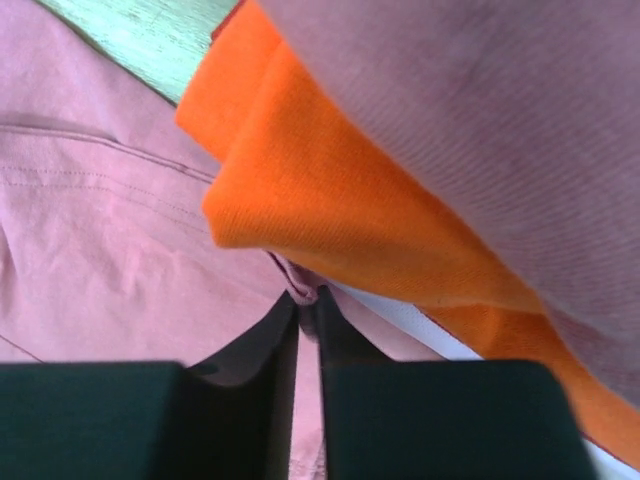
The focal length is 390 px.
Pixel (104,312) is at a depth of 20.4 cm.
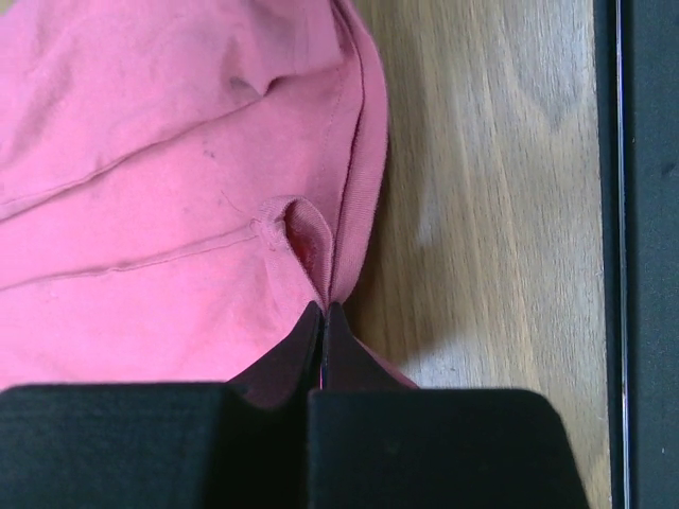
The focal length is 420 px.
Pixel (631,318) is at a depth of 16.4 cm.
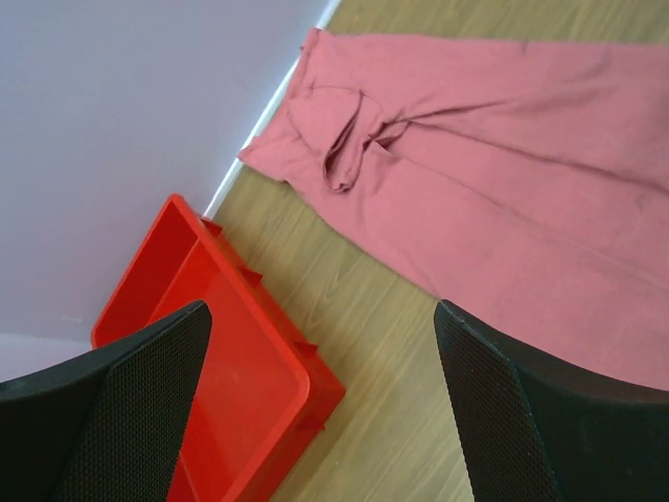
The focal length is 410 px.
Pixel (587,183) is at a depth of 33.5 cm.
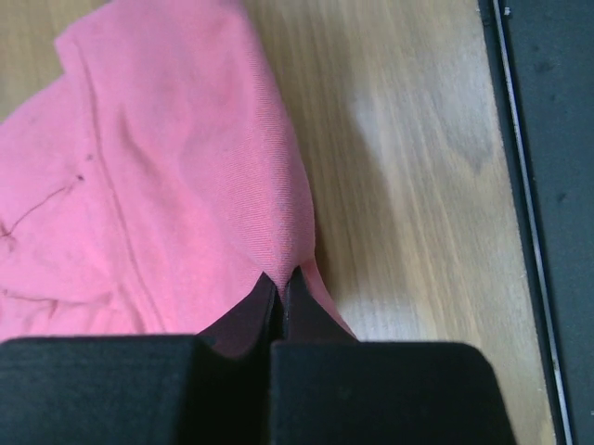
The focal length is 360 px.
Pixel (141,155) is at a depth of 24.6 cm.
